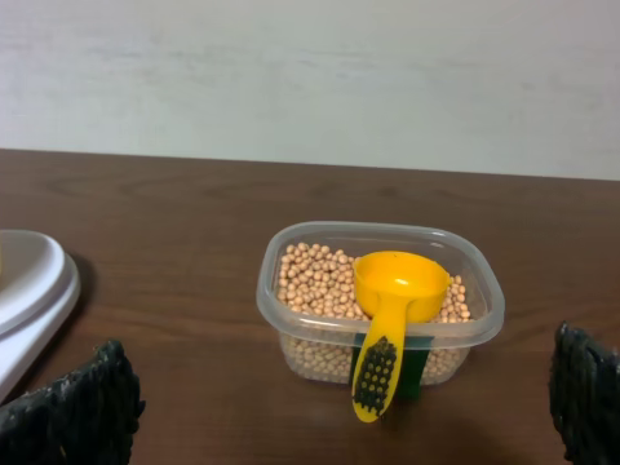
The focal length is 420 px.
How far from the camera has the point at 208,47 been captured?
532 mm

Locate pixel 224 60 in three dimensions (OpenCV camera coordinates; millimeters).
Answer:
(-109, -221, 540)

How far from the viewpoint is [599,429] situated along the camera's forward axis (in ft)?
0.22

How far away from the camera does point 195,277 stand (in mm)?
389

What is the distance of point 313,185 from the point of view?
1.835ft

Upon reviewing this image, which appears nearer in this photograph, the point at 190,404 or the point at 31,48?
the point at 190,404

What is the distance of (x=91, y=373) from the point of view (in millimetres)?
85

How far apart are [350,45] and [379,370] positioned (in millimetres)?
443

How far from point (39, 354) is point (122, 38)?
398 millimetres

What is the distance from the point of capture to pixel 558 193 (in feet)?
1.88

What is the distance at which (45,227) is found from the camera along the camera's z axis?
0.45 metres

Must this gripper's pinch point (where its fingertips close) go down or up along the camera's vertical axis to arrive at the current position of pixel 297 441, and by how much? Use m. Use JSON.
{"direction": "down", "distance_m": 0.094}

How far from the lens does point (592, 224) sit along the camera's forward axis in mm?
505

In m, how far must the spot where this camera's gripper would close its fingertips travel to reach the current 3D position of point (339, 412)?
0.20

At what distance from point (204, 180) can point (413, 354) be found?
1.299 feet

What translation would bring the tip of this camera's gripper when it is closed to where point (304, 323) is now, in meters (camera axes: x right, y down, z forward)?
(-0.008, 0.019, 0.150)

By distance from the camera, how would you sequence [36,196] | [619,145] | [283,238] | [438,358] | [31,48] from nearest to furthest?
[438,358] < [283,238] < [36,196] < [31,48] < [619,145]

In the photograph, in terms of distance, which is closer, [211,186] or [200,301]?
[200,301]

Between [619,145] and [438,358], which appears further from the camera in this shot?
[619,145]

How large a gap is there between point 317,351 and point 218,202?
292 mm

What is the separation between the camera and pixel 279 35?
0.52 meters

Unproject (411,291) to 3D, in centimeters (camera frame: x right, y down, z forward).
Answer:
(7.2, 4.1, 29.2)

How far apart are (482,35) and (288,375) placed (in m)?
0.47

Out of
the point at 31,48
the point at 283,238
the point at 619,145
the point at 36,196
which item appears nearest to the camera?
the point at 283,238

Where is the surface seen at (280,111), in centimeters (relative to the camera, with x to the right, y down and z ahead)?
(-3.9, -16.5, 57.3)

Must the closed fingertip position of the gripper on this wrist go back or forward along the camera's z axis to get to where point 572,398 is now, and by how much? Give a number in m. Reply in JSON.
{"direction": "back", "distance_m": 0.019}

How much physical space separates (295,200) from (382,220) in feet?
0.37
